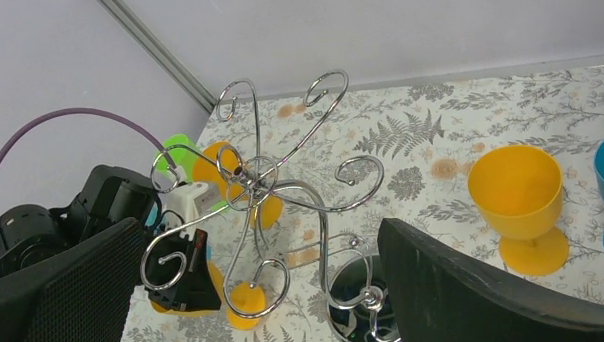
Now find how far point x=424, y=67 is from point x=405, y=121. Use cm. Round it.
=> 11 cm
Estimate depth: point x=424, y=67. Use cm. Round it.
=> 80 cm
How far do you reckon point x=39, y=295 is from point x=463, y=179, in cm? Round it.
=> 65 cm
